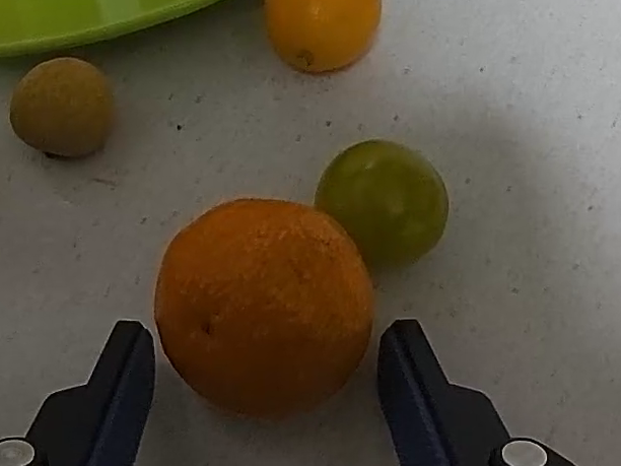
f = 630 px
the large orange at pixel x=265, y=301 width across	4 centimetres.
